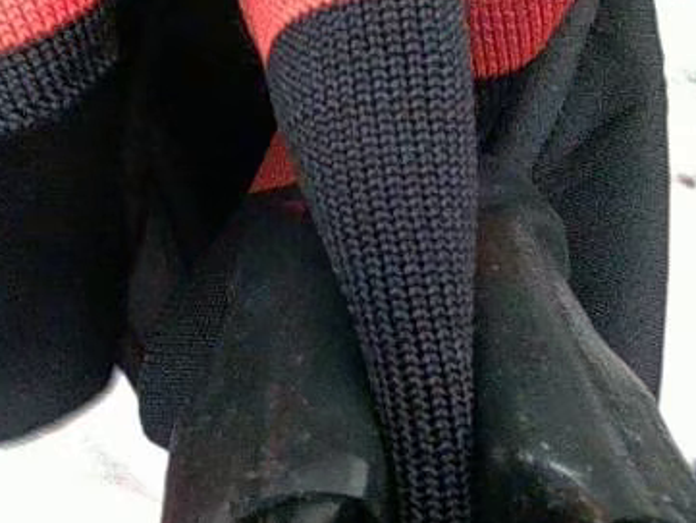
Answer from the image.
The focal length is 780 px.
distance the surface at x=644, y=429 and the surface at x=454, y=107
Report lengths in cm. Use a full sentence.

The surface at x=644, y=429 and the surface at x=454, y=107 sit about 2.8 centimeters from each other.

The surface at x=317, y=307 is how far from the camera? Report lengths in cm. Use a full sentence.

From the lens, the surface at x=317, y=307 is about 6.1 centimeters away.

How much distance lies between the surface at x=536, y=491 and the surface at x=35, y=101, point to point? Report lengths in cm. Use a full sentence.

The direct distance between the surface at x=536, y=491 and the surface at x=35, y=101 works out to 5.3 centimeters.

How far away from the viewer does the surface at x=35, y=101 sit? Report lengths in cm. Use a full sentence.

In camera coordinates, the surface at x=35, y=101 has a depth of 7.0 centimeters.

